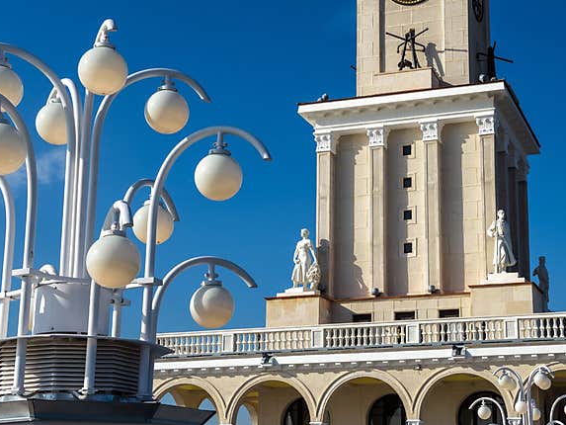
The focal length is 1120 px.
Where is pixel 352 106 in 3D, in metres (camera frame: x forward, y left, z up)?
(47.91, -2.97, 4.56)

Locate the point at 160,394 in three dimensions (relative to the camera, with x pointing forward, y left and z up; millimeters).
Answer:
(41712, 4511, -6720)

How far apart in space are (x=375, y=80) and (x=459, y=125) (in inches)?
178

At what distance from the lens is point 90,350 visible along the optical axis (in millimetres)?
14565

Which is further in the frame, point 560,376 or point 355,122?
point 355,122

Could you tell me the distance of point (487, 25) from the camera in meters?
52.4

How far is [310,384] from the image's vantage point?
131ft

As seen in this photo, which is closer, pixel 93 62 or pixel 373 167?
pixel 93 62

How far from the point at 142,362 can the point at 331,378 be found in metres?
25.2

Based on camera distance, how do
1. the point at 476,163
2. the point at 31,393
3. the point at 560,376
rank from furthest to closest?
the point at 476,163, the point at 560,376, the point at 31,393

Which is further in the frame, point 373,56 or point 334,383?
point 373,56

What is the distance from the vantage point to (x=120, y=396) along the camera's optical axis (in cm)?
1485

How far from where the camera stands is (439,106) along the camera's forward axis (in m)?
46.7

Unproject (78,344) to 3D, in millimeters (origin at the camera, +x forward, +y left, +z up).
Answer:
(14924, 2692, -1736)

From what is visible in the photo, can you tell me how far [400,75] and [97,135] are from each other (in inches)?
1314

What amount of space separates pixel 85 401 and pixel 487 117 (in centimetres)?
3407

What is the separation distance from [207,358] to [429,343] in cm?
827

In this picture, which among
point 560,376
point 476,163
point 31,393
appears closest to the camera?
point 31,393

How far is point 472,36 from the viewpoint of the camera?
49.1m

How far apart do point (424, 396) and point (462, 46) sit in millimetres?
16776

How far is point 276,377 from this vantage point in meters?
40.6

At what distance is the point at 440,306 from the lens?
44.1 m

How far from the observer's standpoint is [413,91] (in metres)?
46.9
